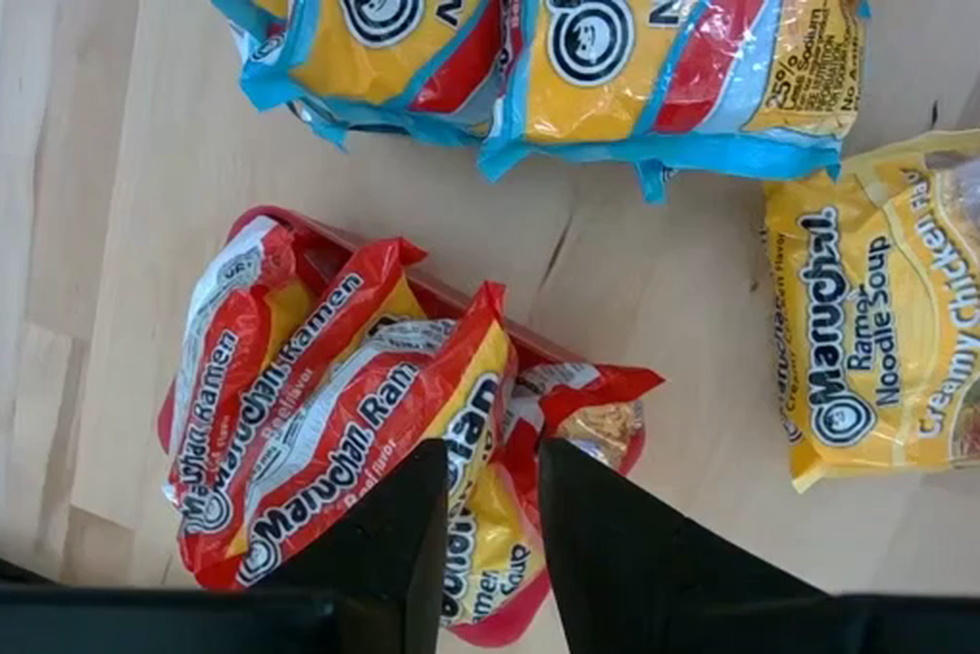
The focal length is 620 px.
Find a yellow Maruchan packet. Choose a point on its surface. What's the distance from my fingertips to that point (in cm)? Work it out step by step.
Where the fingertips would meet: at (490, 462), depth ≈ 11.0 cm
Yellow Maruchan packet: at (907, 241), depth ≈ 23.1 cm
Ahead = object depth - fingertip depth = 23.1 - 11.0 = 12.1 cm
Right of the fingertips ≈ 16.8 cm
Down from the fingertips ≈ -6.1 cm
Distance = sqrt(ahead^2 + right^2 + down^2) = sqrt(12.1^2 + 16.8^2 + (-6.1)^2) = 21.6 cm
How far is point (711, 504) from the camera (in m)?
0.30
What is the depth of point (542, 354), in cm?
23.7
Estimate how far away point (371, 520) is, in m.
0.07
